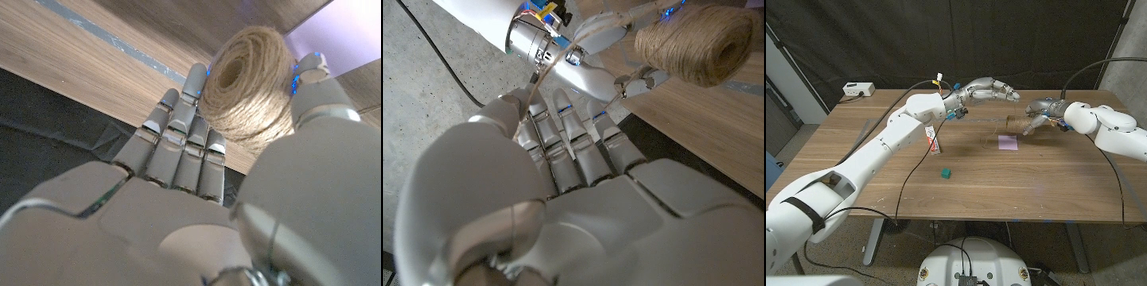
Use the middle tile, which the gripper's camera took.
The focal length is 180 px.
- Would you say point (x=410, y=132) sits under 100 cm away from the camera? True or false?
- true
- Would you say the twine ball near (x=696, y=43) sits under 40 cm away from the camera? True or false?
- true
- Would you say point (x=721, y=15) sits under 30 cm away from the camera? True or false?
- true
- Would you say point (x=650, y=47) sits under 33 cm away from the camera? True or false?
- true
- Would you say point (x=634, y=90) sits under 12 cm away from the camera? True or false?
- false
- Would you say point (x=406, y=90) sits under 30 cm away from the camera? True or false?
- false
